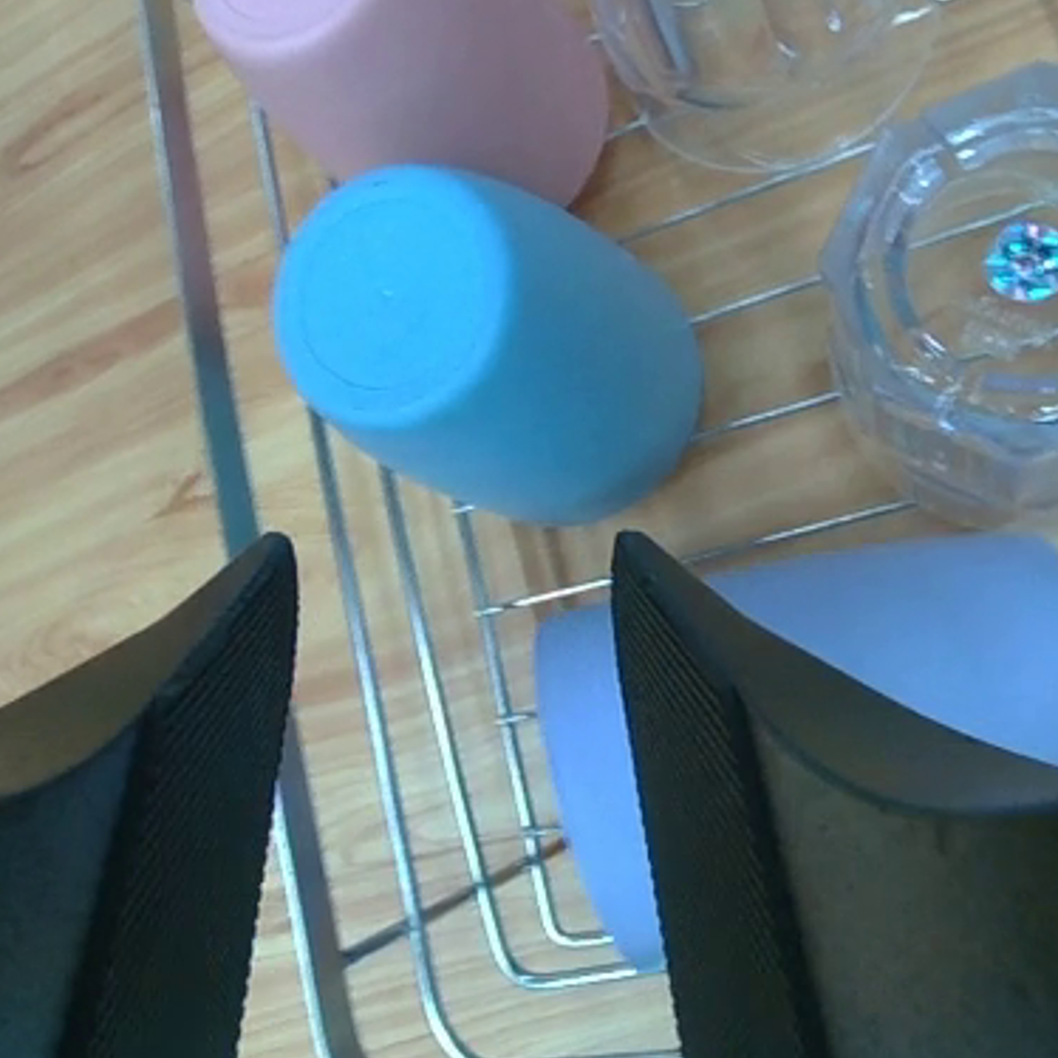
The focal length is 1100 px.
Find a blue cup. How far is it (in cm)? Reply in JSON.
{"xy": [468, 332], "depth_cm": 19.8}
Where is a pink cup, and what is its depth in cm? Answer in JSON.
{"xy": [369, 7], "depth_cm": 21.8}
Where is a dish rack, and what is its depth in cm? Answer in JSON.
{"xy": [462, 980], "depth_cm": 31.7}
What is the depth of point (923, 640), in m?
0.204
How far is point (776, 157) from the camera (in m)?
0.295
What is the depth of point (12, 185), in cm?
43.1
